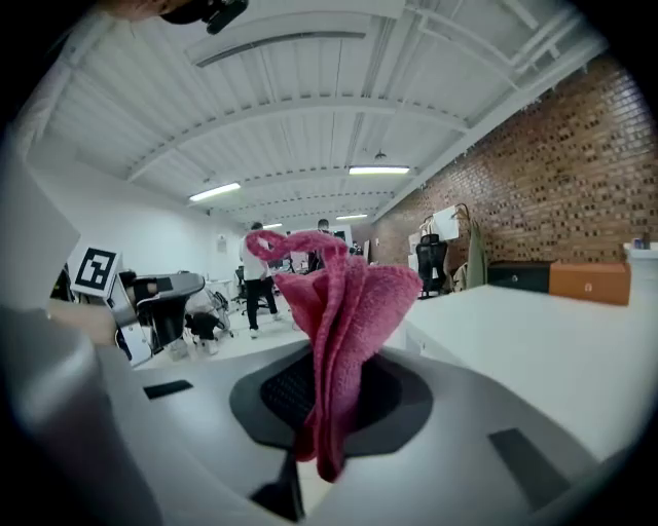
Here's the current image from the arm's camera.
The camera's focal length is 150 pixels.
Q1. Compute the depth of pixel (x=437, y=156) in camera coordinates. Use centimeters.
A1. Pixel (x=437, y=156) sits about 252.7 cm away.

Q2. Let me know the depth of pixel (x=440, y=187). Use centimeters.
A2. 253.7 cm, roughly.

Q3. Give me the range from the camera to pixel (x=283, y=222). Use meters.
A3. 5.787 m from the camera.

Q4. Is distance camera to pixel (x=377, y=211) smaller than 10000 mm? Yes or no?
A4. Yes

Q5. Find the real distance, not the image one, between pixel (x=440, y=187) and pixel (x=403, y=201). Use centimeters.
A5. Just about 152.8 cm.

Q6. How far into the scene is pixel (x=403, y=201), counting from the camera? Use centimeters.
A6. Approximately 404.0 cm.

